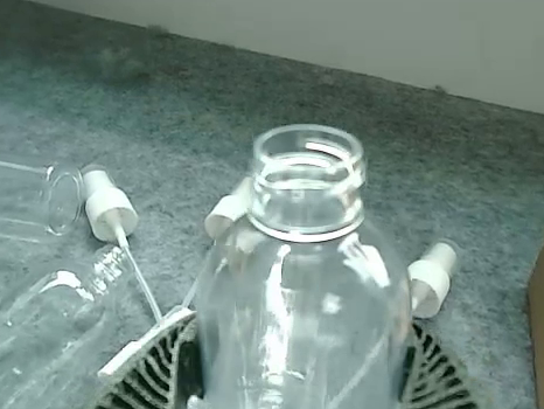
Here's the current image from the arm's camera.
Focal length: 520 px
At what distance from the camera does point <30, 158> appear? 32.6 cm
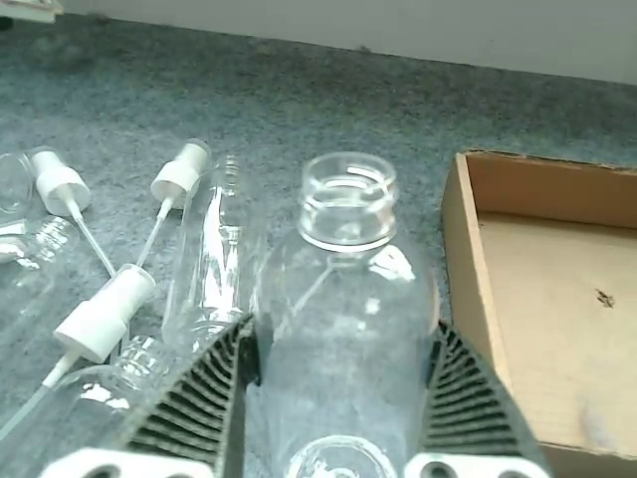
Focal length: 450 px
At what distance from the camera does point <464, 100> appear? 36.6 cm
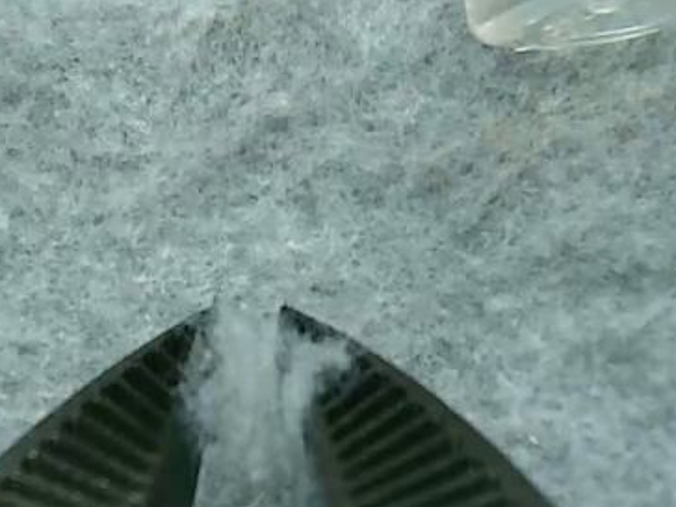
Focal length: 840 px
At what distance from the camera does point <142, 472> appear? 9.8 cm
